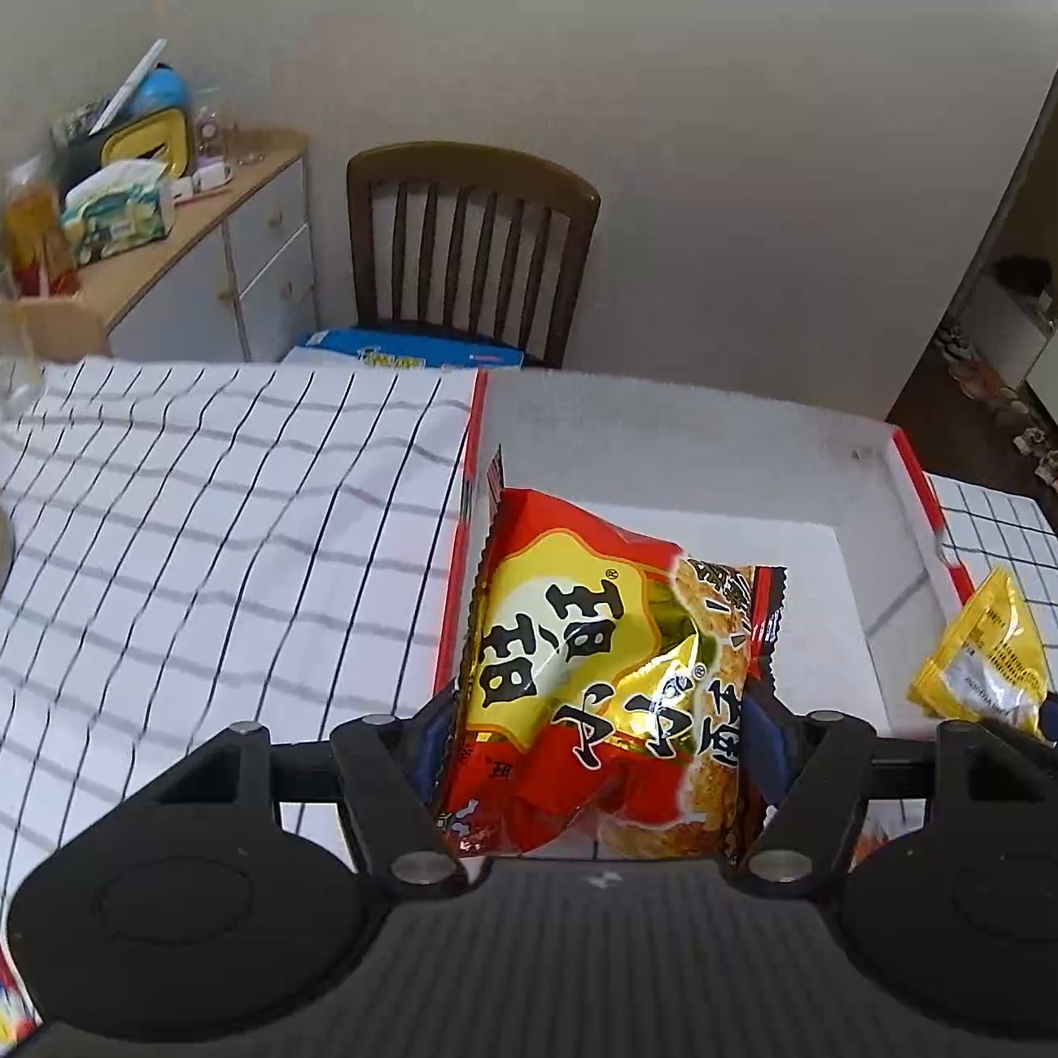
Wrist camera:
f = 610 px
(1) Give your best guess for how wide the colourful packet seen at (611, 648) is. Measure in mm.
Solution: 60
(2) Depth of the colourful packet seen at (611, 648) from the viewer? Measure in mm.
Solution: 126
